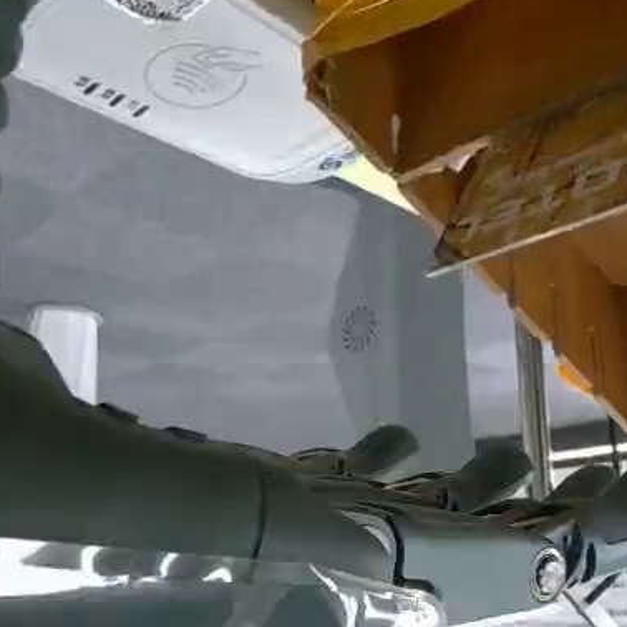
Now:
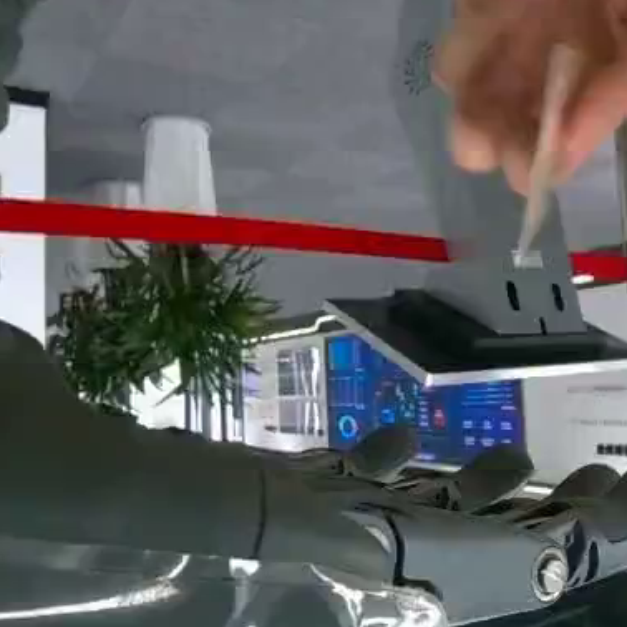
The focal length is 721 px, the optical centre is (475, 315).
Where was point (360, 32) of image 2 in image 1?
[275, 254]
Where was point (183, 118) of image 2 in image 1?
[75, 309]
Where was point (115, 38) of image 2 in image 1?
[25, 239]
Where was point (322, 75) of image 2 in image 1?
[228, 284]
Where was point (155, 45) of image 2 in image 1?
[66, 248]
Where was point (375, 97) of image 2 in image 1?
[276, 304]
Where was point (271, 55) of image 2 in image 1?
[182, 264]
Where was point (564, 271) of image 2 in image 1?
hidden
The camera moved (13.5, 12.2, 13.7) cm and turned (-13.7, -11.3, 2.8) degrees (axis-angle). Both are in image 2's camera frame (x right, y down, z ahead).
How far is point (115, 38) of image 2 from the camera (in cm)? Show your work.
Same point in image 1: (25, 239)
Lens distortion: small
Corrected for the turn = (25, 239) rotated by (13.7, 11.3, -2.8) degrees = (180, 91)
Disparity in x = 180 - 115 = 65 px
Pixels from centre = 180 - 475 = -295 px
Depth = (focal length * move right - pixels from centre * move ahead) / disparity = (721 * 13.5 - (-295) * 13.7) / 65 = (9733.5 - (-4041.5)) / 65 = 13775 / 65 = 211.9 cm
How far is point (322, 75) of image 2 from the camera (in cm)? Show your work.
Same point in image 1: (228, 284)
Lens distortion: small
Corrected for the turn = (228, 284) rotated by (13.7, 11.3, -2.8) degrees = (368, 120)
Disparity in x = 368 - 322 = 46 px
Pixels from centre = 368 - 475 = -107 px
Depth = (focal length * move right - pixels from centre * move ahead) / disparity = (721 * 13.5 - (-107) * 13.7) / 46 = (9733.5 - (-1465.9)) / 46 = 11199.4 / 46 = 243.5 cm
